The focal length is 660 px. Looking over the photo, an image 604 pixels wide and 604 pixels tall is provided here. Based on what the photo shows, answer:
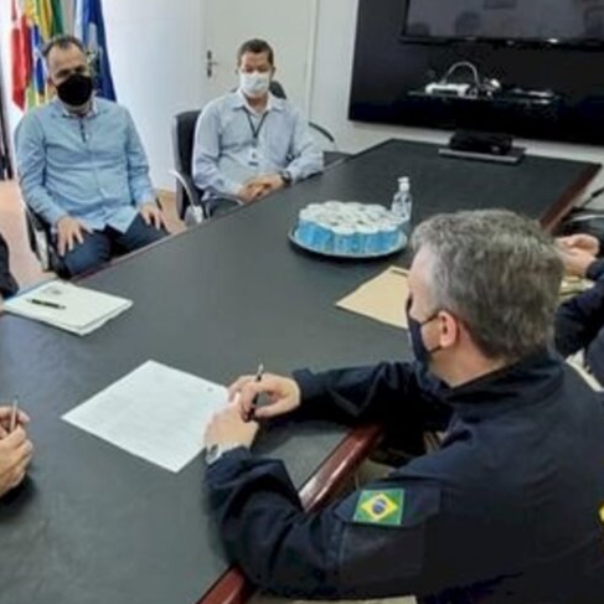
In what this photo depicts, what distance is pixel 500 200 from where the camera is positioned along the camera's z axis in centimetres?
257

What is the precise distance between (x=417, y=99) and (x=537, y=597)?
136 inches

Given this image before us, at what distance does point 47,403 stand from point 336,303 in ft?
2.46

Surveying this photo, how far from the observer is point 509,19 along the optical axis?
3.65 metres

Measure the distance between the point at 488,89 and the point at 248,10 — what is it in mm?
1605

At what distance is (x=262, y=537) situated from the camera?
0.86 meters

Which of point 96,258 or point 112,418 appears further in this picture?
point 96,258

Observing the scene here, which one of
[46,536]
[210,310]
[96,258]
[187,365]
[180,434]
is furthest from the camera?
[96,258]

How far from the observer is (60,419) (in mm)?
1115

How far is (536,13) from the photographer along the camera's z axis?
359cm

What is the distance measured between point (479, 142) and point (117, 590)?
2.93 metres

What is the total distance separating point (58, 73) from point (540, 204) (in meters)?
1.87

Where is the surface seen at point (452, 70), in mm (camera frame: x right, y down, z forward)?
(779, -1265, 3835)

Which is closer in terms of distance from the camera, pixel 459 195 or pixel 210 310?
pixel 210 310

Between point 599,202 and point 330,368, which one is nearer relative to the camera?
point 330,368

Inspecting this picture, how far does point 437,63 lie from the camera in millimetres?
3870

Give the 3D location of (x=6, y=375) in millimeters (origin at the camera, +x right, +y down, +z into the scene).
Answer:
(-598, 149, 1239)

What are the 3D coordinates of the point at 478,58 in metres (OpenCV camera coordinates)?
(0.90, -1.30, 3.78)

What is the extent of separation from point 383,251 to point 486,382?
3.39 ft

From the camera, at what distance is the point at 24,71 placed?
15.2 feet

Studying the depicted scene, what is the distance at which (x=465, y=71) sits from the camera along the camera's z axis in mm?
3816

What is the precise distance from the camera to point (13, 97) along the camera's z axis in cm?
480

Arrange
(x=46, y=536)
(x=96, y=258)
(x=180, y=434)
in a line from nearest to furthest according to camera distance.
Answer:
1. (x=46, y=536)
2. (x=180, y=434)
3. (x=96, y=258)
